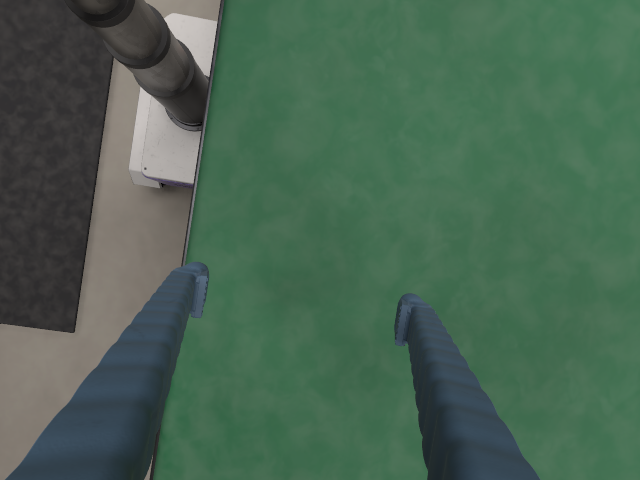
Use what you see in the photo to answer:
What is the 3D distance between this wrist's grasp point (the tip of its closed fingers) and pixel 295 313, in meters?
0.115

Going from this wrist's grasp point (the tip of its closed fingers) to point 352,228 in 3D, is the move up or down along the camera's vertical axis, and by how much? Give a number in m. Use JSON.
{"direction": "up", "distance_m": 0.079}

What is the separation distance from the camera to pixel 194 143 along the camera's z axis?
3.225ft

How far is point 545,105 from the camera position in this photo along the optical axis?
1.353 ft

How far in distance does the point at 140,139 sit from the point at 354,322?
110.4 cm

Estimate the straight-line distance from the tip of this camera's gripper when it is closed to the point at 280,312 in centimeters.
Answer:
11.8

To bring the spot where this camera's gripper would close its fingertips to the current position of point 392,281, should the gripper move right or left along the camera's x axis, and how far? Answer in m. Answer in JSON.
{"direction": "right", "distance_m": 0.120}

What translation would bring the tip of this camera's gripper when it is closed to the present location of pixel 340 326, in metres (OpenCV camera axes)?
(0.046, 0.060, 0.110)

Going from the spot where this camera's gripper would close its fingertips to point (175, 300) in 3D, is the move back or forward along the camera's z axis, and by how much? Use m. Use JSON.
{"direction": "back", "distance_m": 0.119}

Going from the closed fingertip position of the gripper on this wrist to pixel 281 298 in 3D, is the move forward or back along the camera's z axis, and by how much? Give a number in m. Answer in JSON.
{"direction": "forward", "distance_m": 0.105}

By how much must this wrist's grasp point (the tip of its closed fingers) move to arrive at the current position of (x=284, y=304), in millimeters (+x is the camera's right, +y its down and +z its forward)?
(-33, 28, 105)

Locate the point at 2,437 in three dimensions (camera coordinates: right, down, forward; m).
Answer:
(-1.337, 0.832, 1.207)

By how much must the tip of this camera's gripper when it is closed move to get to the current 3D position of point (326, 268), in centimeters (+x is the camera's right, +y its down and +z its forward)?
(2.6, -2.2, 10.7)

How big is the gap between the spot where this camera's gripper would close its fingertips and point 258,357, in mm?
162

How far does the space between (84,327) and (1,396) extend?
44.5 cm

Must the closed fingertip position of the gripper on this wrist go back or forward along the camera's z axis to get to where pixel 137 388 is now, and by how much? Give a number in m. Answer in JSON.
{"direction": "back", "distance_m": 0.210}

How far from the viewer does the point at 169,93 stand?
767 mm

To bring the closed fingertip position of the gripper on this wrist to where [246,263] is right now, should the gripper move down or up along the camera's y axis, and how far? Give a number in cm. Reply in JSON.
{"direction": "up", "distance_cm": 3.0}

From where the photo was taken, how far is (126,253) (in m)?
1.212

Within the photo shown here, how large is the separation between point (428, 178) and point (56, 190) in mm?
1465
